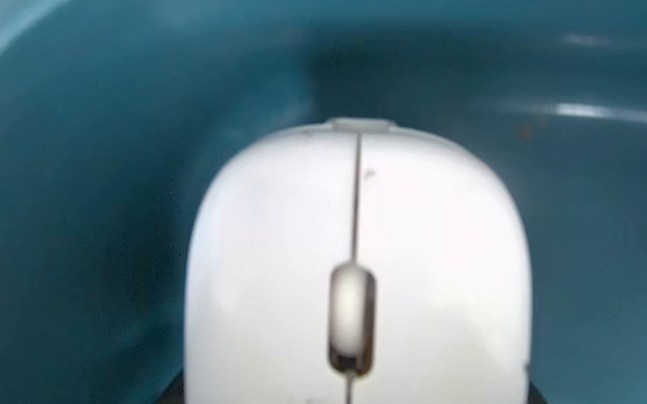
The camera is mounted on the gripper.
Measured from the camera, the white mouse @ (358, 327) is 70 mm away.
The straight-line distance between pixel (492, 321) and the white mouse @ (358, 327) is 20 mm.
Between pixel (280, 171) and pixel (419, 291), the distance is 26 mm.
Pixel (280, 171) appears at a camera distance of 70 mm.
